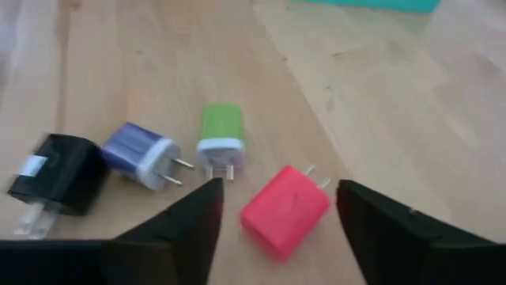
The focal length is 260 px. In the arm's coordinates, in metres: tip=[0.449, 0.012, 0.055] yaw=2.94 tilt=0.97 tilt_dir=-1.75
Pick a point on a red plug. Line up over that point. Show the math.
Red plug: pixel (285, 211)
Going straight down, the gripper lands at: (277, 206)
Offset right in the picture ≈ 0.004 m
Offset up in the picture ≈ -0.002 m
Picture right, in the arm's axes = (cos(yaw), sin(yaw)) = (cos(2.94), sin(2.94)) = (-0.980, 0.200)
Picture up, in the arm's axes = (-sin(yaw), cos(yaw)) = (-0.200, -0.980)
Move = offset right × picture right + offset up × picture up = 0.004 × (-0.980, 0.200) + (-0.002) × (-0.200, -0.980) = (-0.004, 0.003) m
Target = tip + move = (0.449, 0.012) + (-0.004, 0.003) = (0.445, 0.015) m
Length of the move = √((-0.004)² + 0.003²) = 0.005 m
Already lined up (within 0.02 m)? 0.005 < 0.02, so yes
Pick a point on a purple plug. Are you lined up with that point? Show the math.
Purple plug: pixel (141, 154)
Going straight down, the gripper lands at: (277, 206)
Offset right in the picture ≈ -0.076 m
Offset up in the picture ≈ 0.030 m
Picture right, in the arm's axes = (cos(yaw), sin(yaw)) = (cos(2.94), sin(2.94)) = (-0.980, 0.200)
Picture up, in the arm's axes = (-sin(yaw), cos(yaw)) = (-0.200, -0.980)
Move = offset right × picture right + offset up × picture up = -0.076 × (-0.980, 0.200) + 0.030 × (-0.200, -0.980) = (0.068, -0.045) m
Target = tip + move = (0.449, 0.012) + (0.068, -0.045) = (0.517, -0.033) m
Length of the move = √(0.068² + (-0.045)²) = 0.082 m
Lined up (within 0.02 m)? 0.082 ≥ 0.02, so no
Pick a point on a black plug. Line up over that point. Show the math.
Black plug: pixel (58, 176)
Going straight down, the gripper lands at: (277, 206)
Offset right in the picture ≈ -0.116 m
Offset up in the picture ≈ 0.015 m
Picture right, in the arm's axes = (cos(yaw), sin(yaw)) = (cos(2.94), sin(2.94)) = (-0.980, 0.200)
Picture up, in the arm's axes = (-sin(yaw), cos(yaw)) = (-0.200, -0.980)
Move = offset right × picture right + offset up × picture up = -0.116 × (-0.980, 0.200) + 0.015 × (-0.200, -0.980) = (0.111, -0.038) m
Target = tip + move = (0.449, 0.012) + (0.111, -0.038) = (0.560, -0.026) m
Length of the move = √(0.111² + (-0.038)²) = 0.117 m
Already lined up (within 0.02 m)? 0.117 ≥ 0.02, so no
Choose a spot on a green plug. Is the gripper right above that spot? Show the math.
Green plug: pixel (220, 134)
Going straight down, the gripper lands at: (277, 206)
Offset right in the picture ≈ -0.032 m
Offset up in the picture ≈ 0.045 m
Picture right, in the arm's axes = (cos(yaw), sin(yaw)) = (cos(2.94), sin(2.94)) = (-0.980, 0.200)
Picture up, in the arm's axes = (-sin(yaw), cos(yaw)) = (-0.200, -0.980)
Move = offset right × picture right + offset up × picture up = -0.032 × (-0.980, 0.200) + 0.045 × (-0.200, -0.980) = (0.022, -0.051) m
Target = tip + move = (0.449, 0.012) + (0.022, -0.051) = (0.471, -0.039) m
Length of the move = √(0.022² + (-0.051)²) = 0.056 m
Lined up (within 0.02 m)? 0.056 ≥ 0.02, so no
